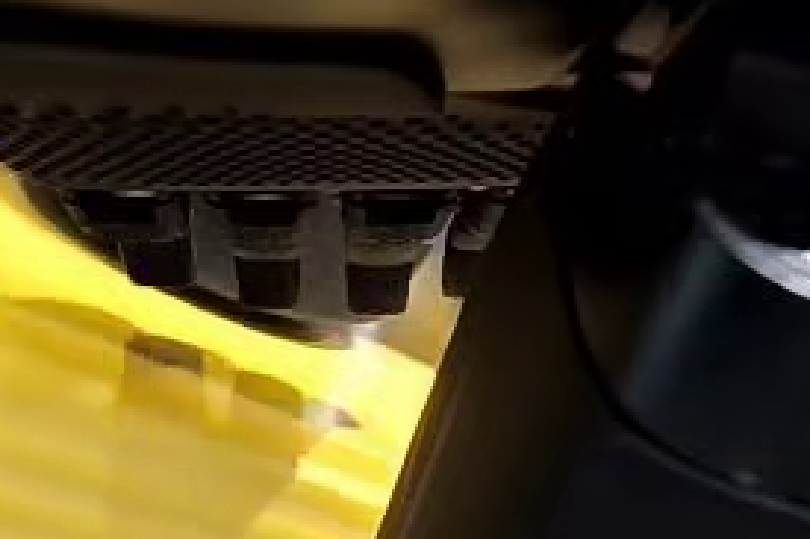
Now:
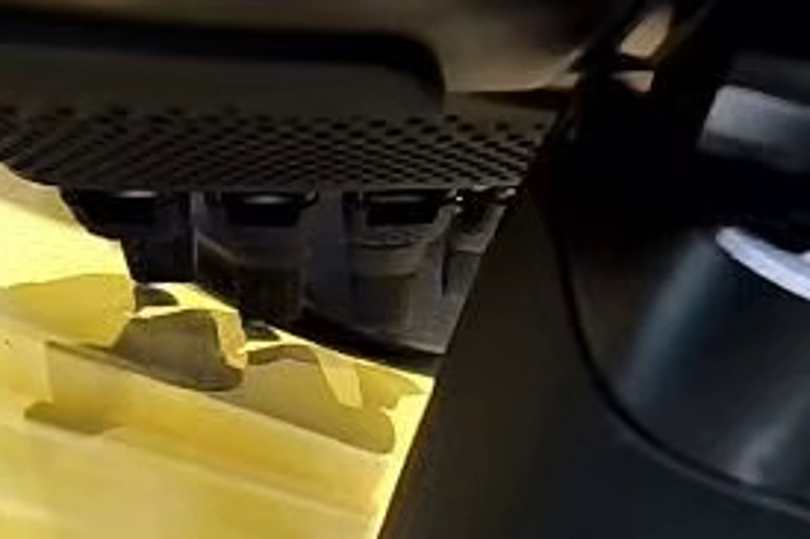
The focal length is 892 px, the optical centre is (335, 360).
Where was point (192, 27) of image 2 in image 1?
on the gripper
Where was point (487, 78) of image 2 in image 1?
on the gripper
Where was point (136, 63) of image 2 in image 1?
on the gripper
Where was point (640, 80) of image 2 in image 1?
on the gripper
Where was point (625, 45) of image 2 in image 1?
on the gripper
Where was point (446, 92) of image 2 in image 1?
on the gripper
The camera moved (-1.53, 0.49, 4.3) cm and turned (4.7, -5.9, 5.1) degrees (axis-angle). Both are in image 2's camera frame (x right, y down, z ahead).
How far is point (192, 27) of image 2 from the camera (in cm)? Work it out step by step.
In image 1: it moves with the camera, so can't triangulate
Estimated depth ≈ 6.1 cm
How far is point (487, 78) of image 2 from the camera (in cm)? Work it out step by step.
In image 1: it moves with the camera, so can't triangulate
Estimated depth ≈ 6.7 cm
